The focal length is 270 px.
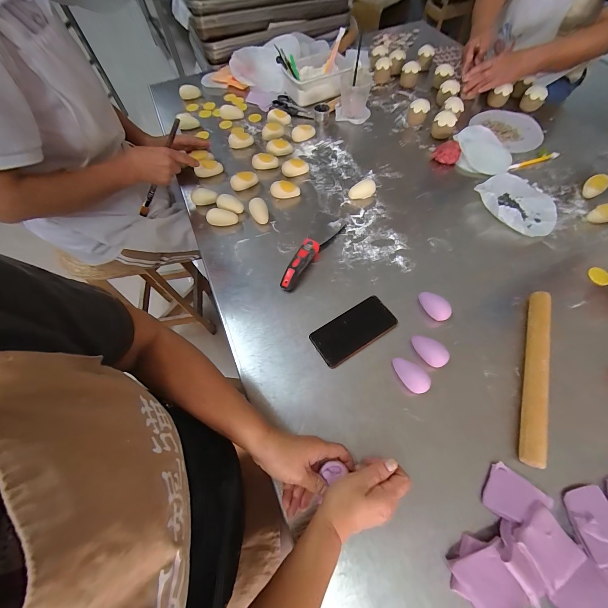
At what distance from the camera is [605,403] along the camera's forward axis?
464 millimetres

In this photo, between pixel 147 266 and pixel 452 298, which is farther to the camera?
pixel 147 266

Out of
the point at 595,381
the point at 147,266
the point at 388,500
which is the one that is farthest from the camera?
the point at 147,266

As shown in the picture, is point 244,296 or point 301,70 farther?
point 301,70

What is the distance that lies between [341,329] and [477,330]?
9.99 inches

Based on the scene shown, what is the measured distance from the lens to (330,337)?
1.666 feet

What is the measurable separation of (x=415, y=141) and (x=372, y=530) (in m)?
0.928

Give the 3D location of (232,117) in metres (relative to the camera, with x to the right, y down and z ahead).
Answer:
(-0.228, -0.593, 0.869)

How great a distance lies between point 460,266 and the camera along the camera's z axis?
1.902 feet

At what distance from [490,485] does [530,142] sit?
0.900 m

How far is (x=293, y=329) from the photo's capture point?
0.525m

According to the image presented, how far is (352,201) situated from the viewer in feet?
2.242

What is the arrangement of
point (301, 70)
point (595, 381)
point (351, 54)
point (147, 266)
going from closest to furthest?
point (595, 381)
point (147, 266)
point (301, 70)
point (351, 54)

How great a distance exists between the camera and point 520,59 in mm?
774

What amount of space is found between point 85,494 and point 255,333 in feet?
1.219

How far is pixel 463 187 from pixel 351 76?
47.6 centimetres

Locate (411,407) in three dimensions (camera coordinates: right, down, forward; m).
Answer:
(0.179, 0.172, 0.454)

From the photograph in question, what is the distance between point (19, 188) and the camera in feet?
1.520

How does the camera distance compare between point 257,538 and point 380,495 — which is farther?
point 257,538

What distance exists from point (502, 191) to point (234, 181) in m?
0.667

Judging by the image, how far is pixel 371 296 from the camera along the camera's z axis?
0.546 meters

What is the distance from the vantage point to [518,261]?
587 millimetres

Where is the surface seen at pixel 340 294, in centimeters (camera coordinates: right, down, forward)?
(7.5, -2.0, 55.3)
